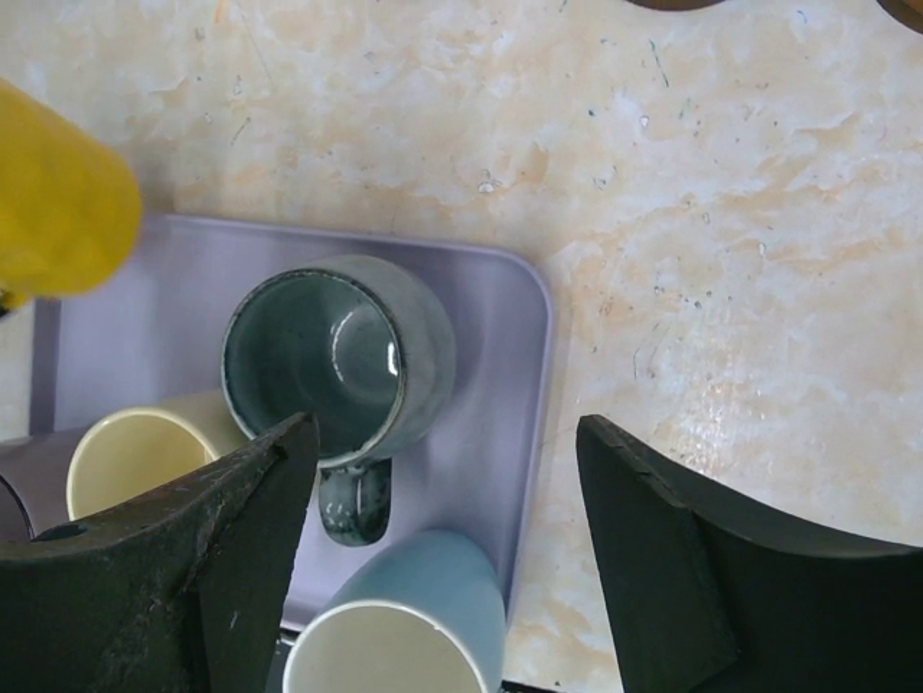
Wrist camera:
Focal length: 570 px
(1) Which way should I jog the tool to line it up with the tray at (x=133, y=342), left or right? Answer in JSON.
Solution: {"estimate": "left"}
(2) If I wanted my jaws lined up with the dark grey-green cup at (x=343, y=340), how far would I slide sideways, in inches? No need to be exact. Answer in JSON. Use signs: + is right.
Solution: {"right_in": -2}
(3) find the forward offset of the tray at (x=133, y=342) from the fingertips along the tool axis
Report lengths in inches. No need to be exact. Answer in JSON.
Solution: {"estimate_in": 6}
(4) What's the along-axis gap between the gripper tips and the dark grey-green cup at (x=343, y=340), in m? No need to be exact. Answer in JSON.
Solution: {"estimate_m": 0.12}
